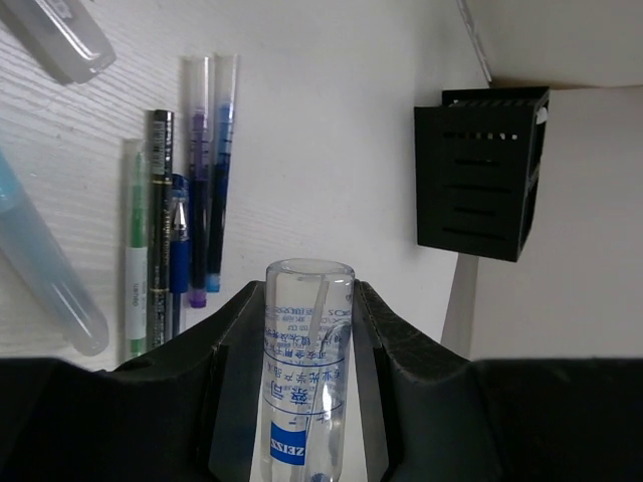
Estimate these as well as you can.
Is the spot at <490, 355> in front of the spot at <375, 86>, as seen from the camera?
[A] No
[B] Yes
[A] No
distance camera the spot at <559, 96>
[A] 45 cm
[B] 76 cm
[B] 76 cm
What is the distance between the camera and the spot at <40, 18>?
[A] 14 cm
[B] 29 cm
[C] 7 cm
[A] 14 cm
